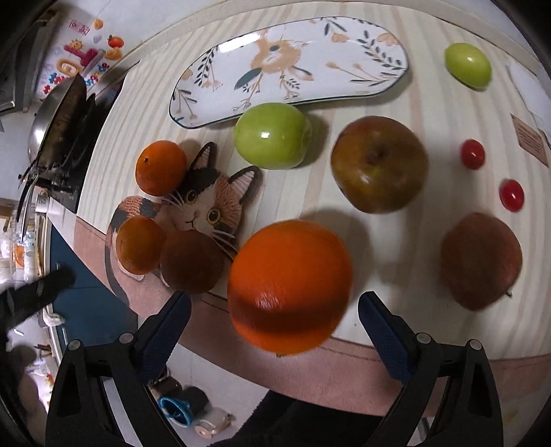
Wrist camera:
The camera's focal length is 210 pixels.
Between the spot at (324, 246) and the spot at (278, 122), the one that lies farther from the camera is the spot at (278, 122).
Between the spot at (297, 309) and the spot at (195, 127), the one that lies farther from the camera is the spot at (195, 127).
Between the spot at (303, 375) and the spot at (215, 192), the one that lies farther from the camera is the spot at (215, 192).
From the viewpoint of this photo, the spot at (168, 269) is 14.5 cm away.
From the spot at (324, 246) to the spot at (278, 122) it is 8.4 cm.
